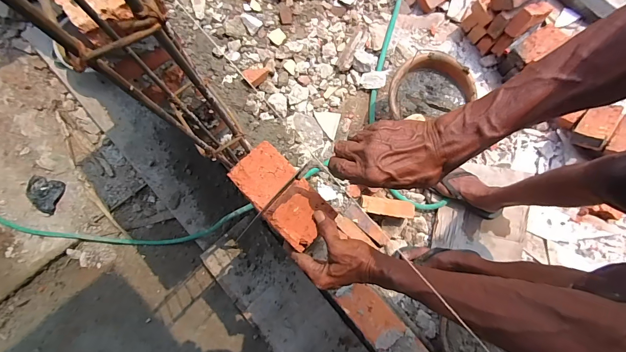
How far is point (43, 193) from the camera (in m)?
1.371
